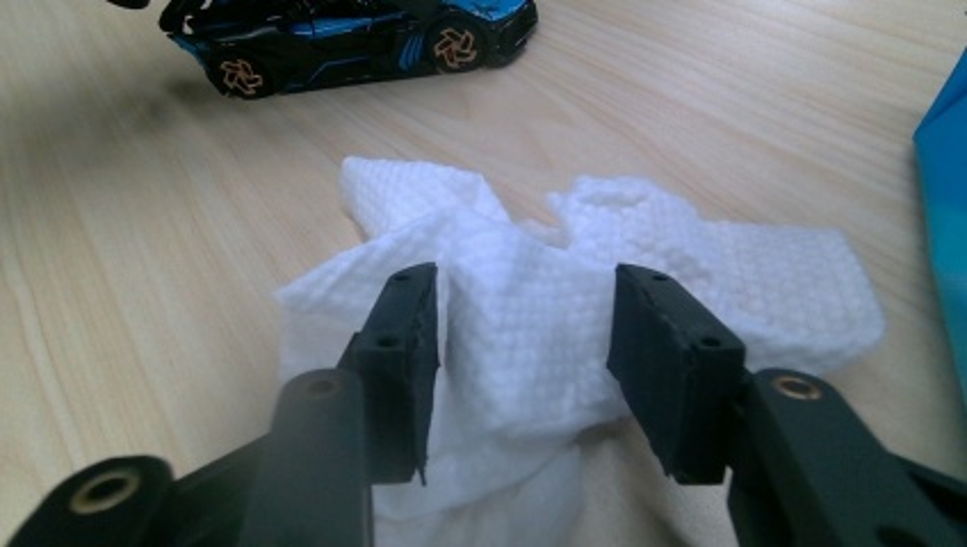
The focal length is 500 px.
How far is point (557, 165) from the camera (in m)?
0.162
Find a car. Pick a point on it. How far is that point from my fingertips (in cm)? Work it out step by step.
Where the fingertips would meet: pixel (522, 301), depth ≈ 11.2 cm
Car: pixel (343, 39), depth ≈ 19.3 cm
Forward = object depth − fingertip depth = 19.3 − 11.2 = 8.1 cm
Right of the fingertips ≈ -6.3 cm
Down from the fingertips ≈ -9.8 cm
Straight-line distance = √(forward² + right² + down²) = √(8.1² + (-6.3)² + (-9.8)²) = 14.2 cm
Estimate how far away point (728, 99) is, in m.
0.169
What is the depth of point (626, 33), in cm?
20.2
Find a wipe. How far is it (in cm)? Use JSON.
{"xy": [525, 308], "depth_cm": 8.7}
